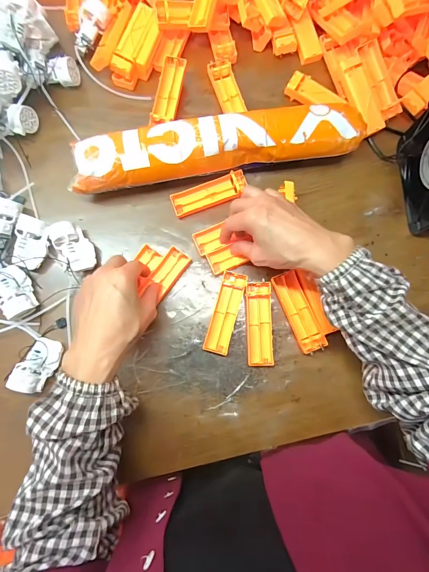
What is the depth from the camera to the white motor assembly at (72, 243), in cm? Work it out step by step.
Edge pixels: (54, 223), (92, 269)
Real span parallel to the image plane ≈ 8.3 cm
Span in the image = √((92 − 54)² + (269 − 223)²) = 60 px
Focal length ≈ 300 px
Distance = focal length × real span ÷ span in the image = 300 × 8.3 ÷ 60 = 41.5 cm
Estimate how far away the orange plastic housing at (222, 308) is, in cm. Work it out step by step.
Edge pixels: (237, 273), (214, 353)
Real span parallel to the image plane ≈ 11.4 cm
Span in the image = √((237 − 214)² + (353 − 273)²) = 83 px
Distance = focal length × real span ÷ span in the image = 300 × 11.4 ÷ 83 = 41.2 cm
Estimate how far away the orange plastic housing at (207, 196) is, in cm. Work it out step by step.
Edge pixels: (173, 208), (245, 180)
Real span parallel to the image plane ≈ 11.2 cm
Span in the image = √((245 − 173)² + (208 − 180)²) = 77 px
Distance = focal length × real span ÷ span in the image = 300 × 11.2 ÷ 77 = 43.6 cm
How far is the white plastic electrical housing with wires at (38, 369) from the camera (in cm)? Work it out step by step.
Edge pixels: (55, 340), (18, 392)
Real span parallel to the image plane ≈ 8.3 cm
Span in the image = √((55 − 18)² + (392 − 340)²) = 64 px
Distance = focal length × real span ÷ span in the image = 300 × 8.3 ÷ 64 = 38.9 cm
